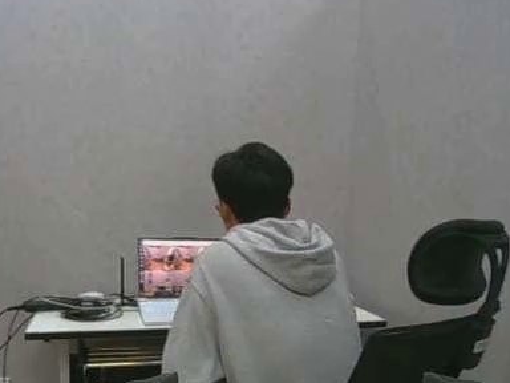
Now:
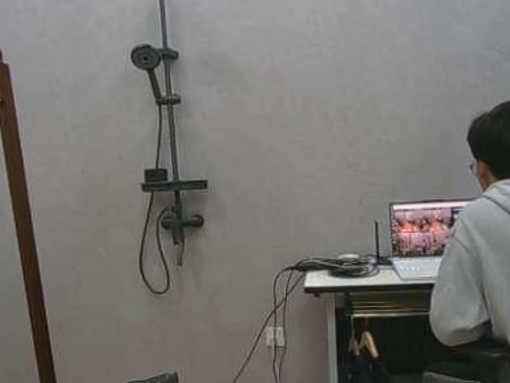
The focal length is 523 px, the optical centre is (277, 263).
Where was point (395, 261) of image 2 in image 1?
[141, 302]
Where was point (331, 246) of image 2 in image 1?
[70, 282]
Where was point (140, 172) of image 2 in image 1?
out of view
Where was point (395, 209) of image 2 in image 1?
[145, 244]
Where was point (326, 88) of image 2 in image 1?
[73, 103]
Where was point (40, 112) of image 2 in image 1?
out of view
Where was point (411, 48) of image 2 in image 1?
[170, 76]
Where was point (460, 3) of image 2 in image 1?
[221, 40]
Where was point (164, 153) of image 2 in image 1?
out of view
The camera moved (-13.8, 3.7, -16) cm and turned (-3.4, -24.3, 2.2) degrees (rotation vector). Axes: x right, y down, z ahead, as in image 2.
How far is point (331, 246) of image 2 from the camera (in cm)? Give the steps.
Same point in image 1: (70, 282)
Lens distortion: small
Corrected for the turn = (70, 282) rotated by (3.4, 24.3, -2.2) degrees = (302, 254)
Shift in x = 302 - 331 = -29 px
Pixels from centre = 302 - 277 = 25 px
Depth = (focal length * move right - pixels from centre * move ahead) / shift = (523 * (-13.8) - 25 * (-16)) / (-29) = (-7217.4 - (-400)) / (-29) = -6817.4 / (-29) = 235.1 cm
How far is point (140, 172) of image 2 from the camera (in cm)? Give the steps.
Same point in image 1: out of view, so can't triangulate
Depth by eye ~ 235.5 cm
